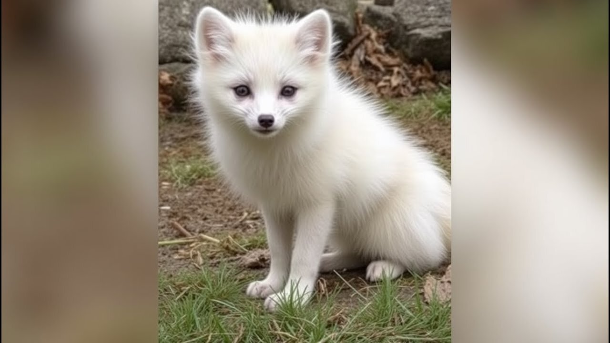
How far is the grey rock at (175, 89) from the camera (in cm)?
288.1
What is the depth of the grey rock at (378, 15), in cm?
279.5
